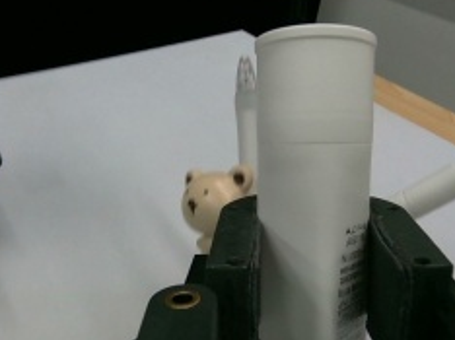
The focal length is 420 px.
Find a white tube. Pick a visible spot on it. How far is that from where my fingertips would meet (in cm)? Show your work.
Where the fingertips would meet: at (304, 228), depth: about 11.2 cm
White tube: at (315, 57), depth: about 7.3 cm
Forward = object depth - fingertip depth = 7.3 - 11.2 = -3.9 cm
Right of the fingertips: about -0.1 cm
Down from the fingertips: about -3.2 cm
Straight-line distance = sqrt(forward^2 + right^2 + down^2) = sqrt((-3.9)^2 + (-0.1)^2 + (-3.2)^2) = 5.0 cm
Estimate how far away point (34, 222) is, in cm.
27.9
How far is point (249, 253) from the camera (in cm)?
6.8
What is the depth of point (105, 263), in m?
0.256
